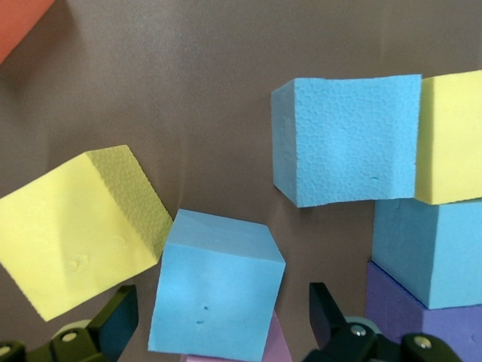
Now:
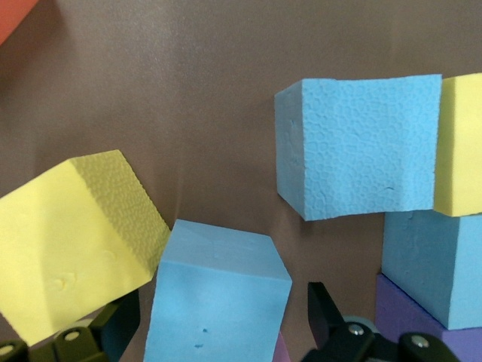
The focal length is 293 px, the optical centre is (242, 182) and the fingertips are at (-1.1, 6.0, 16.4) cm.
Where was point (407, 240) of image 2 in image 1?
[394, 229]
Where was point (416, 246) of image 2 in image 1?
[402, 234]
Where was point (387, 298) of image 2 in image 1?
[376, 283]
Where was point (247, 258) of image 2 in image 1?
[245, 243]
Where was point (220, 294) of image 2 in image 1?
[220, 274]
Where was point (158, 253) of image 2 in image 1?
[163, 240]
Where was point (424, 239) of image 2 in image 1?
[409, 227]
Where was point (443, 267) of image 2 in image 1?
[425, 252]
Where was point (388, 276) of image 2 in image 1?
[377, 263]
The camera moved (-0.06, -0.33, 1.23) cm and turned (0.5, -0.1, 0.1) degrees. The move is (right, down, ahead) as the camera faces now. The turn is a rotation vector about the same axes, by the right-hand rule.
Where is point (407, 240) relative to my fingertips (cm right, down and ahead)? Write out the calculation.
Same point in image 1: (394, 229)
Lens distortion: small
Corrected for the turn = (394, 229) rotated by (-0.5, 0.1, -0.1) degrees = (395, 231)
Disparity in x = 395 − 407 = -12 px
Pixels from centre = 395 − 242 = 153 px
Depth = (focal length × move right − pixels from centre × move ahead) ÷ disparity = (293 × (-0.06) − 153 × 1.23) ÷ (-12) = (-17.58 − 188.19) ÷ (-12) = -205.77 ÷ (-12) = 17.1 cm
Right of the camera = (x − centre x) × depth ÷ focal length = (407 − 242) × 17.1 ÷ 293 = 9.6 cm
Down from the camera = (y − centre y) × depth ÷ focal length = (240 − 182) × 17.1 ÷ 293 = 3.4 cm
Offset = (right, down, depth) − fingertips = (9.6, 3.4, 17.1) − (-1.1, 6.0, 16.4) = (10.7, -2.6, 0.7) cm
Would closing now pinch that exact spot? no
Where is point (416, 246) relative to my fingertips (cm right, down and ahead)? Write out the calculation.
Same point in image 1: (402, 234)
Lens distortion: small
Corrected for the turn = (402, 234) rotated by (-0.5, 0.1, -0.1) degrees = (403, 236)
Disparity in x = 403 − 416 = -13 px
Pixels from centre = 403 − 242 = 161 px
Depth = (focal length × move right − pixels from centre × move ahead) ÷ disparity = (293 × (-0.06) − 161 × 1.23) ÷ (-13) = (-17.58 − 198.03) ÷ (-13) = -215.61 ÷ (-13) = 16.6 cm
Right of the camera ≈ 10.0 cm
Down from the camera ≈ 3.7 cm
Offset = (right, down, depth) − fingertips = (10.0, 3.7, 16.6) − (-1.1, 6.0, 16.4) = (11.1, -2.3, 0.2) cm
Would closing now pinch that exact spot? no
